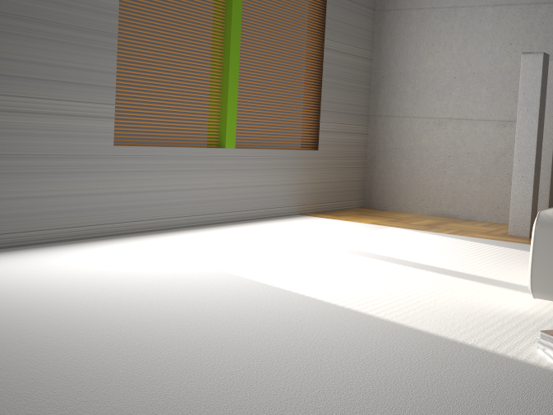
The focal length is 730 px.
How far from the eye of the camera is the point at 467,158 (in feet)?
25.6

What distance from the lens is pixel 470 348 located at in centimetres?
294

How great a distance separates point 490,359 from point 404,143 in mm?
5616

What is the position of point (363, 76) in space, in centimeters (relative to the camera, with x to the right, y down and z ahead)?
(100, -150, 827)

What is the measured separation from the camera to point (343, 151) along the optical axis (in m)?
8.05

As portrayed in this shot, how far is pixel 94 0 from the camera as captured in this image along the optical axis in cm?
506

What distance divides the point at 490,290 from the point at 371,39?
4.88m

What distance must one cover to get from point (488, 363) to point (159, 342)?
1.27 meters

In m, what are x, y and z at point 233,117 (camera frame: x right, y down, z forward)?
(-0.37, -0.79, 6.43)

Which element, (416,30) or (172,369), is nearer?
(172,369)

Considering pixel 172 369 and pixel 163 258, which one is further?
pixel 163 258

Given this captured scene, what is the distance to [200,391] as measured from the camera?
235 cm

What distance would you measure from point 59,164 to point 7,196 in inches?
17.0

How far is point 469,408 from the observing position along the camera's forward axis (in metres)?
2.28

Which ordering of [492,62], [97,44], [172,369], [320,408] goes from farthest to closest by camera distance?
[492,62], [97,44], [172,369], [320,408]

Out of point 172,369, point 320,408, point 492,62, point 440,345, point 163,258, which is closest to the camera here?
point 320,408

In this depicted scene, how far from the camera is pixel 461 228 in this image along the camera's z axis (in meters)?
7.03

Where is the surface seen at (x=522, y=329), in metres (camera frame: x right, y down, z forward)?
(1.13, 0.56, 3.28)

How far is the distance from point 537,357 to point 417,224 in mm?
4301

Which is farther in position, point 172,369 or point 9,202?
point 9,202

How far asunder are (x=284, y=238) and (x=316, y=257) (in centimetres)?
83

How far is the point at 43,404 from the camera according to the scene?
220 cm

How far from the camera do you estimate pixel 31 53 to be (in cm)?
472
